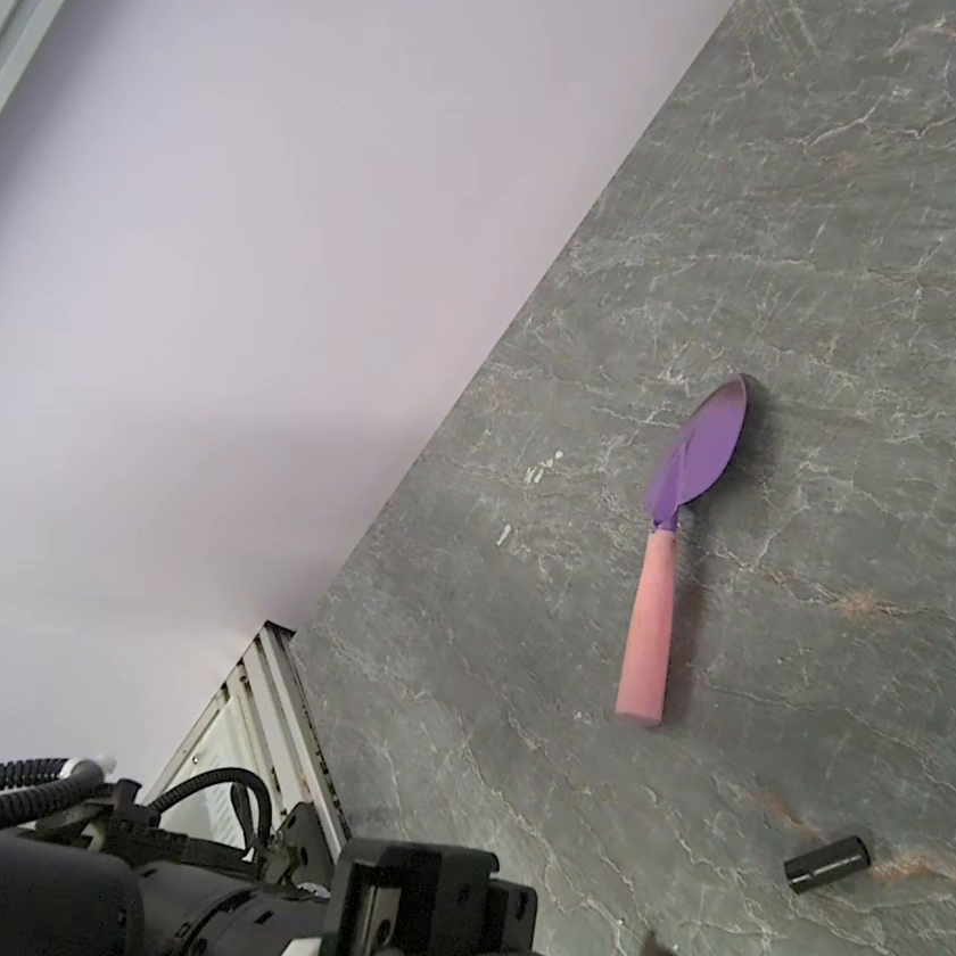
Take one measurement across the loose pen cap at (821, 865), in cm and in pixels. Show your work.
Physical span ≈ 3.6 cm
Endpoints: (785, 878), (869, 848)
Span in pixels = √((869 − 785)² + (878 − 848)²) = 89 px
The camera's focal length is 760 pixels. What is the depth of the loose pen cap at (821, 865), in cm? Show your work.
Distance from the camera = focal length × physical span ÷ span in pixels = 760 × 3.6 ÷ 89 = 30.7 cm
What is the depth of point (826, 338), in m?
0.440
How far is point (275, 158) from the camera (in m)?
0.565
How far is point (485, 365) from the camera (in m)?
0.673
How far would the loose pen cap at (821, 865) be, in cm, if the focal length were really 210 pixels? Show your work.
Distance from the camera = focal length × physical span ÷ span in pixels = 210 × 3.6 ÷ 89 = 8.5 cm
